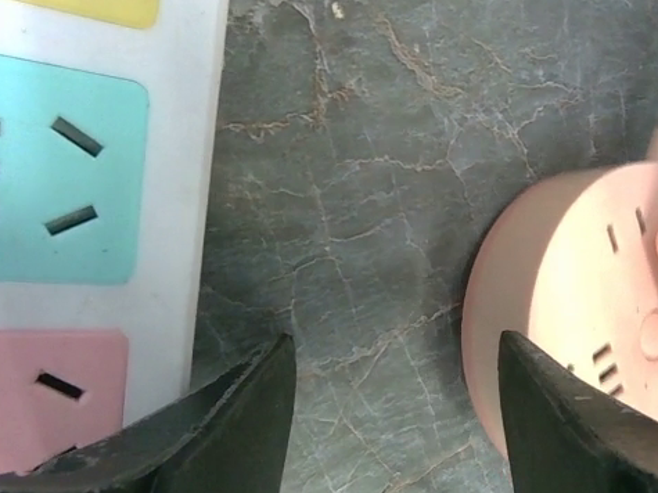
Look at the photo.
Measured from the fingertips, the white power strip seen at (14,162) is 0.089 meters away.
